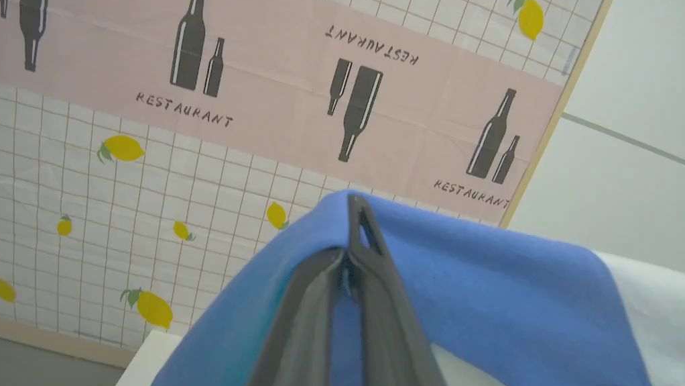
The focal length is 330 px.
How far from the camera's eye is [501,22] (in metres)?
0.601

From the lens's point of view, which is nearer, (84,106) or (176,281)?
(84,106)

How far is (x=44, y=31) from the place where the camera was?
0.522 metres

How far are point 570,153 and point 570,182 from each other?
8.6 centimetres

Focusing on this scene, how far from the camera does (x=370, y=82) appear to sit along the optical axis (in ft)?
2.007

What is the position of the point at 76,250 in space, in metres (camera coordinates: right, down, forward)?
(-0.565, 0.122, 0.669)

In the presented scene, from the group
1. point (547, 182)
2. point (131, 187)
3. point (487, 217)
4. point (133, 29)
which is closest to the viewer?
point (133, 29)

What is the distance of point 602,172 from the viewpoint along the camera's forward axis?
942mm

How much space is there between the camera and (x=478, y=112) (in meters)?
0.653

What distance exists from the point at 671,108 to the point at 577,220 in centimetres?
40.4

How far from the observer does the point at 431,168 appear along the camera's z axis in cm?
68.1

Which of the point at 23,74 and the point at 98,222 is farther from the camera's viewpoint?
the point at 98,222

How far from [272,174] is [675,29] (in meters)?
1.115

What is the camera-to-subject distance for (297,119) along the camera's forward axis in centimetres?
61.8

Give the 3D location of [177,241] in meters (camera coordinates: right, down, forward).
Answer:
(-0.348, 0.101, 0.680)

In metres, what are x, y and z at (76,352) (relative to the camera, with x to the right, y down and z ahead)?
(-0.646, 0.387, 0.761)

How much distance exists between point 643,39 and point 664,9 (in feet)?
0.289

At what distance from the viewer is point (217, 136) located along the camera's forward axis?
614 mm

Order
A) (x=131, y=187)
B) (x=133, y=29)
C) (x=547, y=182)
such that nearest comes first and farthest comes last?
(x=133, y=29) → (x=131, y=187) → (x=547, y=182)

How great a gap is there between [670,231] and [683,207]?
85mm

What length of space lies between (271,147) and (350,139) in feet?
0.513

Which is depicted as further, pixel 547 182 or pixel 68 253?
pixel 547 182

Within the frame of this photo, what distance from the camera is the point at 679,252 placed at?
3.533 feet
